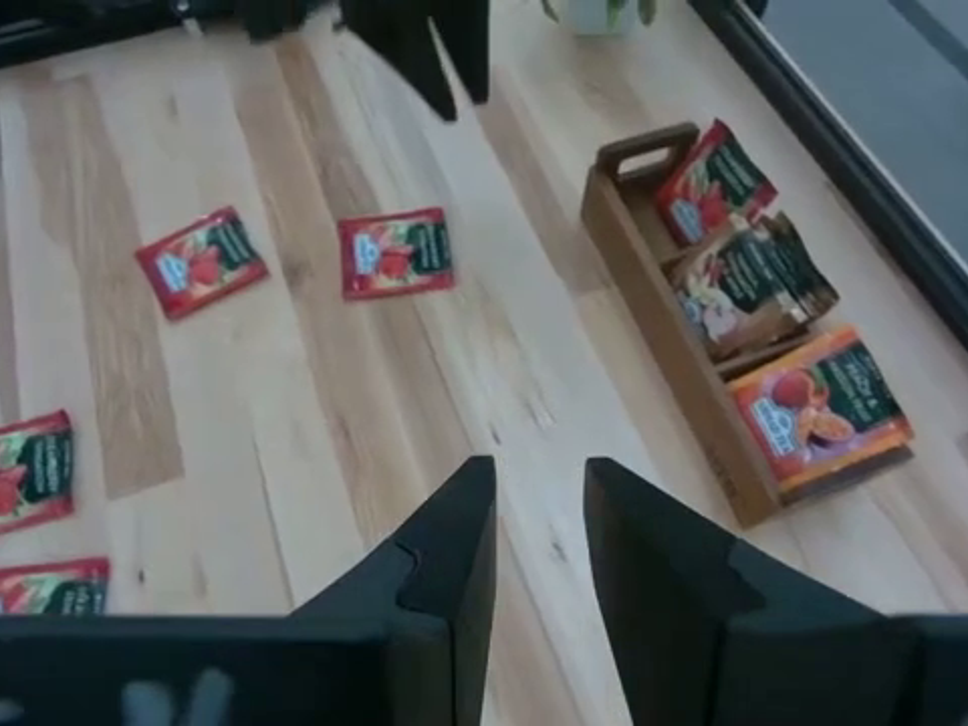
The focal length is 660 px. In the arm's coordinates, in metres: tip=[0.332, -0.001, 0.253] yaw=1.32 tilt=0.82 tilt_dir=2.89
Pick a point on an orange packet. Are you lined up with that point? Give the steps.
Orange packet: pixel (819, 406)
Spot straight below the gripper: (495, 625)
Offset right in the image ~ 0.169 m
Offset up in the image ~ 0.103 m
Image right, in the arm's axes = (cos(yaw), sin(yaw)) = (cos(1.32), sin(1.32)) = (0.248, 0.969)
Image up, in the arm's axes = (-sin(yaw), cos(yaw)) = (-0.969, 0.248)
Move = offset right * image right + offset up * image up = 0.169 * (0.248, 0.969) + 0.103 * (-0.969, 0.248) = (-0.058, 0.189) m
Target = tip + move = (0.332, -0.001) + (-0.058, 0.189) = (0.274, 0.188) m
Length of the move = sqrt((-0.058)**2 + 0.189**2) = 0.198 m
Lined up (within 0.02 m)? 0.198 >= 0.02, so no
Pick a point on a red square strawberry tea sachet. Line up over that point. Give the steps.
Red square strawberry tea sachet: pixel (398, 261)
Spot straight below the gripper: (495, 625)
Offset right in the image ~ -0.066 m
Offset up in the image ~ 0.234 m
Image right, in the arm's axes = (cos(yaw), sin(yaw)) = (cos(1.32), sin(1.32)) = (0.248, 0.969)
Image up, in the arm's axes = (-sin(yaw), cos(yaw)) = (-0.969, 0.248)
Move = offset right * image right + offset up * image up = -0.066 * (0.248, 0.969) + 0.234 * (-0.969, 0.248) = (-0.243, -0.006) m
Target = tip + move = (0.332, -0.001) + (-0.243, -0.006) = (0.089, -0.007) m
Length of the move = sqrt((-0.243)**2 + (-0.006)**2) = 0.243 m
Lined up before moving (within 0.02 m)? 0.243 >= 0.02, so no
